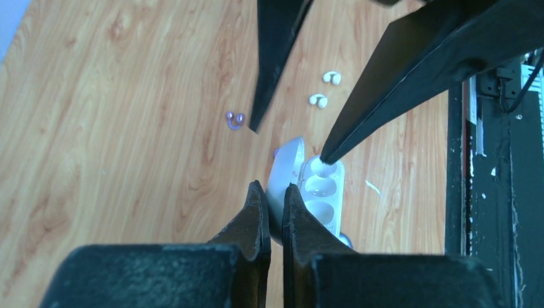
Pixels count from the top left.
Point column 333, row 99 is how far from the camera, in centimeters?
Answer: Point column 333, row 99 lies at roughly 45.9 cm from the camera.
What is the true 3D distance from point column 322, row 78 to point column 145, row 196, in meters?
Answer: In the real scene, point column 322, row 78 and point column 145, row 196 are separated by 0.322 m, point to point.
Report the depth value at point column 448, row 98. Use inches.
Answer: The distance between the lens and point column 448, row 98 is 18.4 in.
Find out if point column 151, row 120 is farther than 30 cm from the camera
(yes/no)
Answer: yes
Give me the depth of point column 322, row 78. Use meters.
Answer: The depth of point column 322, row 78 is 0.467 m.
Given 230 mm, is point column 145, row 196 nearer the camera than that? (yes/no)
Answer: no
